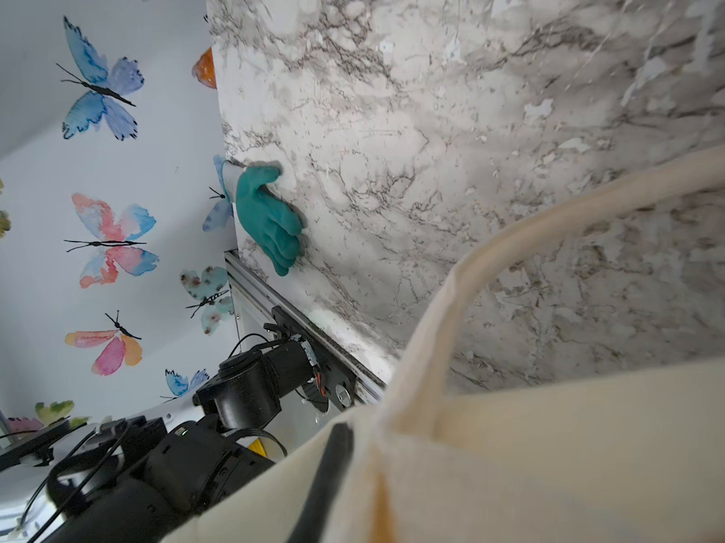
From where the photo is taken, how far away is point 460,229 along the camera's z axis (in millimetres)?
229

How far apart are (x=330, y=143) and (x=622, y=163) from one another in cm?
23.3

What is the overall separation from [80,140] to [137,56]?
5.56 inches

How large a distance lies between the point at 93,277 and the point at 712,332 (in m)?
0.704

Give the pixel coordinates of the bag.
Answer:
(579,446)

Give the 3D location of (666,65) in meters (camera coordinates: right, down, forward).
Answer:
(0.135, -0.085, 0.137)

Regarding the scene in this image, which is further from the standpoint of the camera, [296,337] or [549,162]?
[296,337]

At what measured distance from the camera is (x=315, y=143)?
1.060ft

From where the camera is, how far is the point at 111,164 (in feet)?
1.523

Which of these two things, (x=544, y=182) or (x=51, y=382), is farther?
(x=51, y=382)

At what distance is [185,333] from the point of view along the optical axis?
636 mm

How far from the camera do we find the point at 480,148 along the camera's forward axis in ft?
0.665

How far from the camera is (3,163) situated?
38.7 centimetres

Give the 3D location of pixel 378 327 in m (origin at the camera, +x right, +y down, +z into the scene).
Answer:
(0.017, 0.057, 0.330)

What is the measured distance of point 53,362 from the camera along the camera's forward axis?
0.490 metres

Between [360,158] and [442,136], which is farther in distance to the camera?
[360,158]

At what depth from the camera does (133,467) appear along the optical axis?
0.687 ft

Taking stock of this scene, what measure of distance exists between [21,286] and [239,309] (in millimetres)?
322
